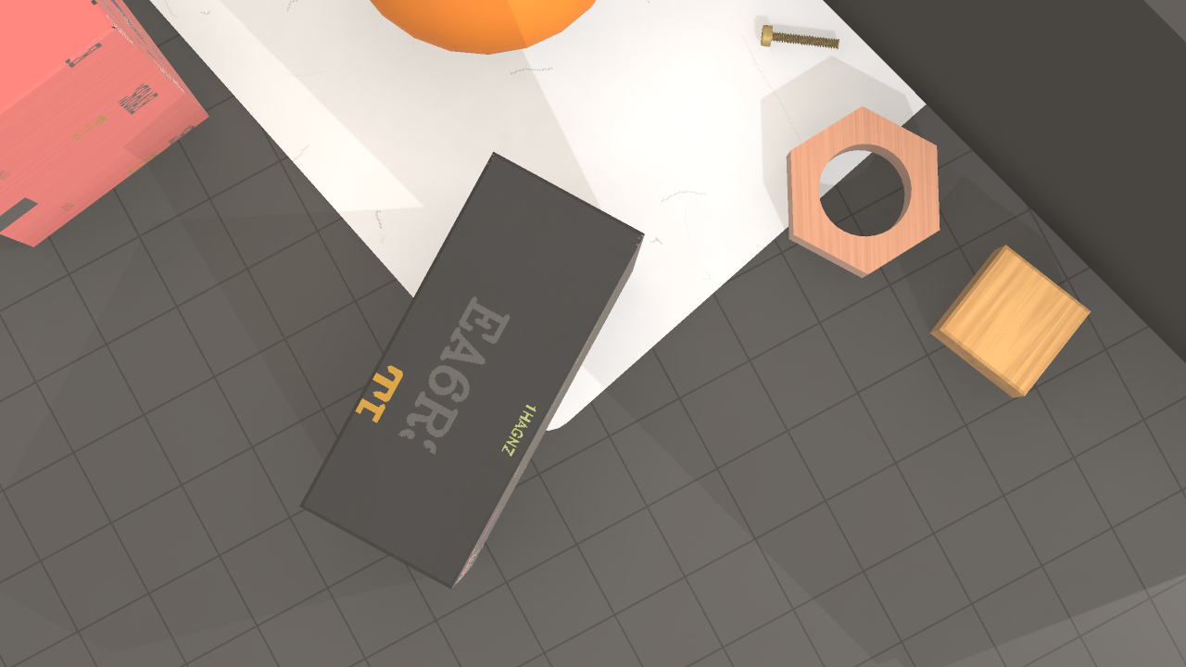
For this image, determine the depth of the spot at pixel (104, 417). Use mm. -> 999
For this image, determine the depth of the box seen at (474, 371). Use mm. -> 830
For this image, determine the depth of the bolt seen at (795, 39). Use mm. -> 999
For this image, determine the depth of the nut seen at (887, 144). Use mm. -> 981
